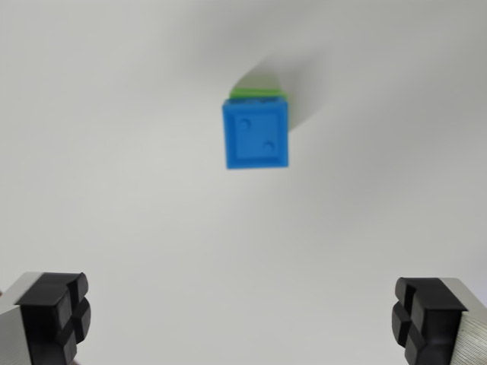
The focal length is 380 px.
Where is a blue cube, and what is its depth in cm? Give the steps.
Pixel: (256, 121)
Edge pixels: (225, 133), (287, 131)
Span in pixels = √((287 - 225)² + (133 - 131)²) = 62 px
True span ≈ 5.1 cm
Depth = focal length × true span / span in pixels = 380 × 5.1 / 62 = 31.3 cm
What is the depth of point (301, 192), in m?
0.45
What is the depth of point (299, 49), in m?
0.40
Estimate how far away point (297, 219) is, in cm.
45.6
